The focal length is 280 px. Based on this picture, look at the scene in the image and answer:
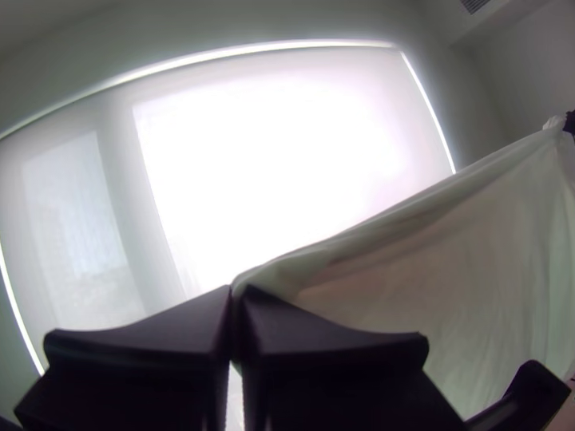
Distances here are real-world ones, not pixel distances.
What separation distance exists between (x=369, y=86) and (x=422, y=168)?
1.246ft

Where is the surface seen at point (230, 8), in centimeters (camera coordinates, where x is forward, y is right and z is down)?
(85.8, -18.1, -83.3)

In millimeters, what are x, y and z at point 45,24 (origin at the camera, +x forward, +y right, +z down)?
(605, -965, -858)

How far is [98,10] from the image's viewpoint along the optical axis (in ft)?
2.365

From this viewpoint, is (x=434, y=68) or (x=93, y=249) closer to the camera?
(x=93, y=249)

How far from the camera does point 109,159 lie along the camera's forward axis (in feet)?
2.412

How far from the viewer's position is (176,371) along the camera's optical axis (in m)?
0.035

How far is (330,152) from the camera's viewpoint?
0.904 m

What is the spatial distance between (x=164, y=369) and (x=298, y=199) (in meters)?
0.840

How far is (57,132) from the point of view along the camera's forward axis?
67.8cm

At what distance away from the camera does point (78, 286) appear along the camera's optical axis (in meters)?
0.677

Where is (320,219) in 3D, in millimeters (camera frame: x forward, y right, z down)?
(883, 107, 11)

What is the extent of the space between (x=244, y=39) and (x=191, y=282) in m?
0.875

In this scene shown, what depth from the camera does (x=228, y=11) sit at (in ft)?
2.804

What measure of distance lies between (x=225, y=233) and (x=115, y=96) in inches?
24.21

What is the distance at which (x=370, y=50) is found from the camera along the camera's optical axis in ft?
3.255

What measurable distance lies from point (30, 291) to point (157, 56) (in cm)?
96.5

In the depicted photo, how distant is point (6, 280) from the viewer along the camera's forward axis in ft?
1.870

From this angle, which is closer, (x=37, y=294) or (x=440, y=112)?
(x=37, y=294)

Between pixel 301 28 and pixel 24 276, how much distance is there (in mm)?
1405

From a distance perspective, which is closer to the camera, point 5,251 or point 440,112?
point 5,251
